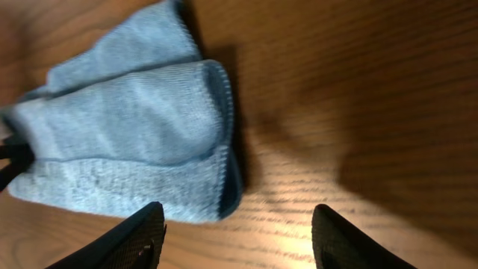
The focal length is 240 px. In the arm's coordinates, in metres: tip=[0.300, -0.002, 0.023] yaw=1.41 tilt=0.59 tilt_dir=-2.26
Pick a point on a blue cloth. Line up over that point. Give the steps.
Blue cloth: at (123, 124)
Spot straight below the gripper: (271, 192)
Gap right in the picture: about -0.103 m
Gap up in the picture: about 0.031 m
Picture right, in the arm's axes = (cos(yaw), sin(yaw)) = (cos(1.41), sin(1.41)) = (0.160, 0.987)
Picture up, in the arm's axes = (-sin(yaw), cos(yaw)) = (-0.987, 0.160)
Move = gap right * picture right + gap up * picture up = -0.103 * (0.160, 0.987) + 0.031 * (-0.987, 0.160) = (-0.047, -0.097) m
Target = tip + move = (0.300, -0.002) + (-0.047, -0.097) = (0.253, -0.099) m
Distance to move = sqrt((-0.047)^2 + (-0.097)^2) = 0.108 m
Lined up before the move (within 0.02 m)? 0.108 >= 0.02, so no
